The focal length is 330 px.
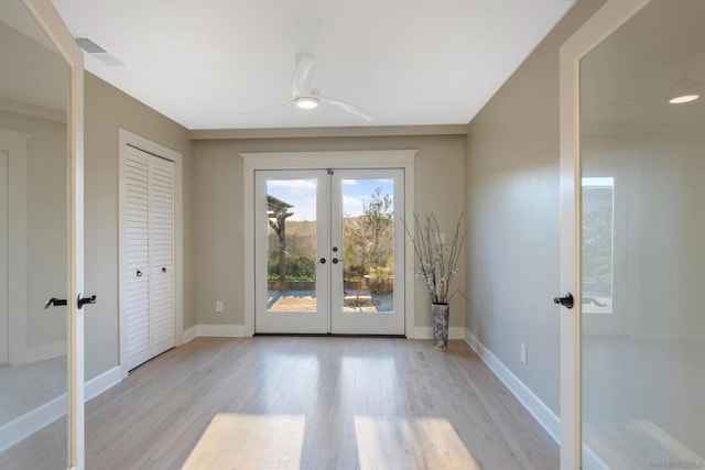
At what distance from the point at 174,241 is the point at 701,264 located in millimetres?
4012

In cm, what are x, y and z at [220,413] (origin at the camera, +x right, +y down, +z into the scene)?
(-91, 123, 229)

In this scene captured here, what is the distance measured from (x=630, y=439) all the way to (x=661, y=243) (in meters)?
0.70

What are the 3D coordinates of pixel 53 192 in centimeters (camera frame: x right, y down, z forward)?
(-116, -17, 129)

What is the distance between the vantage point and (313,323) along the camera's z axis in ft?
13.1

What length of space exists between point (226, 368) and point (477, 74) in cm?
330

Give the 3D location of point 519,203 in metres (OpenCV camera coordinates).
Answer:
(1.26, -0.24, 2.50)

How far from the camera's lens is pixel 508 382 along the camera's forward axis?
2.66 m

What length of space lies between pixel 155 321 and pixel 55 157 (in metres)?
2.53

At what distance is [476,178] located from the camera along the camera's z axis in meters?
3.50

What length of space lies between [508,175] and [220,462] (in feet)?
9.10

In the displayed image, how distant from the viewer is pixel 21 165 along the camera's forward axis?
1.13 m

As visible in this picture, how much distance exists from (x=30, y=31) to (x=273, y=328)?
343 cm

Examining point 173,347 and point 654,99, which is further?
point 173,347

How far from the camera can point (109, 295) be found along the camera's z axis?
8.94 ft

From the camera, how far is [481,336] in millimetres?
3324

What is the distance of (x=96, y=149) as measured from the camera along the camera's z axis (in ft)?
8.55

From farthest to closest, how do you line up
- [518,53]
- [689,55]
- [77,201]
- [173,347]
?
1. [173,347]
2. [518,53]
3. [77,201]
4. [689,55]

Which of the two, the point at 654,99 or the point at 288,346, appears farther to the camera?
the point at 288,346

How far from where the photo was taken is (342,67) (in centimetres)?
246

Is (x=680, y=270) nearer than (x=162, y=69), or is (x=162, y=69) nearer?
(x=680, y=270)

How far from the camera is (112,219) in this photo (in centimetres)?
277

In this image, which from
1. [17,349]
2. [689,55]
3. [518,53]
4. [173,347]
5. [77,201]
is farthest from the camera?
[173,347]
